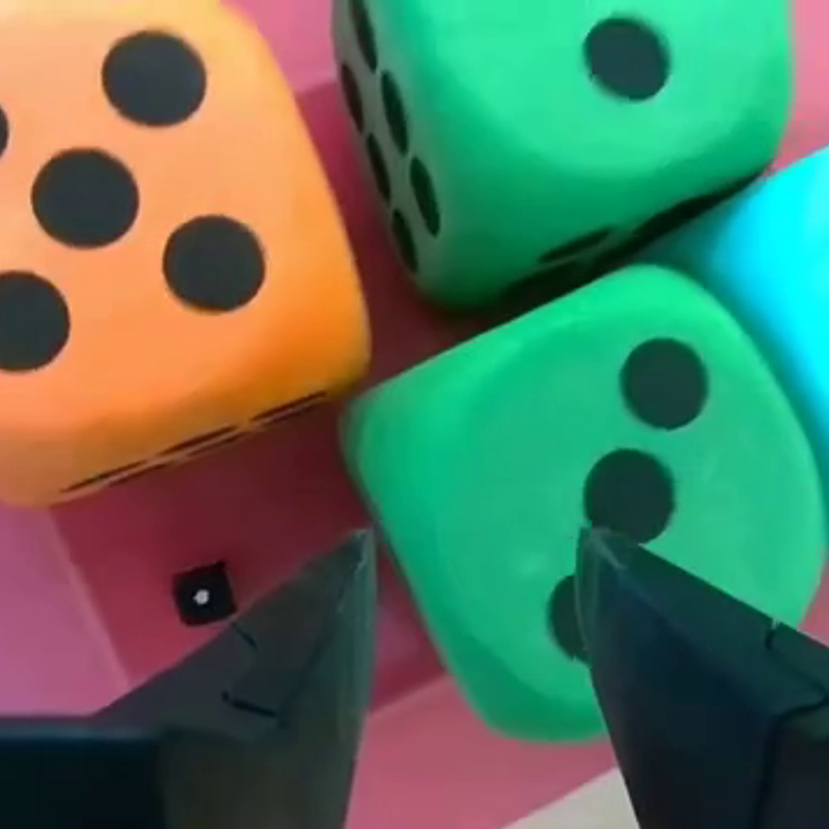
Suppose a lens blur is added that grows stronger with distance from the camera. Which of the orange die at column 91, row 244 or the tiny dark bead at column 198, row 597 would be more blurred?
The tiny dark bead.
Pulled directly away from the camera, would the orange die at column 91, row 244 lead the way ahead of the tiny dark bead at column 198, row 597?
No.
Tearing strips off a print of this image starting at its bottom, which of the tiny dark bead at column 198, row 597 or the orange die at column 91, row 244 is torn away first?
The tiny dark bead.
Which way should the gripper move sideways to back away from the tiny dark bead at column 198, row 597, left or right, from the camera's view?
Right.
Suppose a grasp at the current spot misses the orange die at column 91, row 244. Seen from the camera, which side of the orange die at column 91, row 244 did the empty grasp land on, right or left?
Right.
